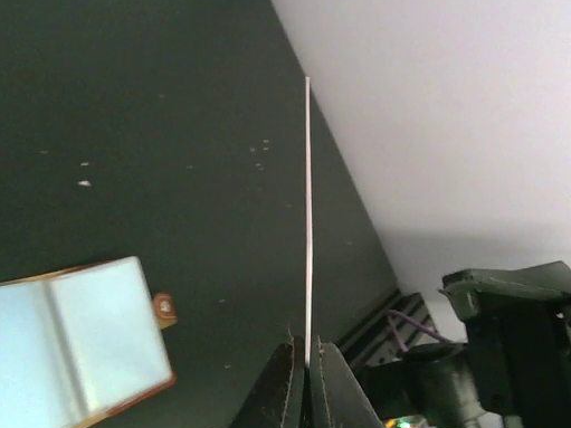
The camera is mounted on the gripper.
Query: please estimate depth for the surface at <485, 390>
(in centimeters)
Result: About 24 cm.
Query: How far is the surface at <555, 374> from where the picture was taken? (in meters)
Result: About 0.22 m.
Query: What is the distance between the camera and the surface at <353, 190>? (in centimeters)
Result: About 75 cm.
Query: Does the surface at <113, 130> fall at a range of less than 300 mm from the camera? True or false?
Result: False.
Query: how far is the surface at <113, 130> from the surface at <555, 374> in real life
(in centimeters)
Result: About 38 cm.
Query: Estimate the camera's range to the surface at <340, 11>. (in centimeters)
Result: About 81 cm.
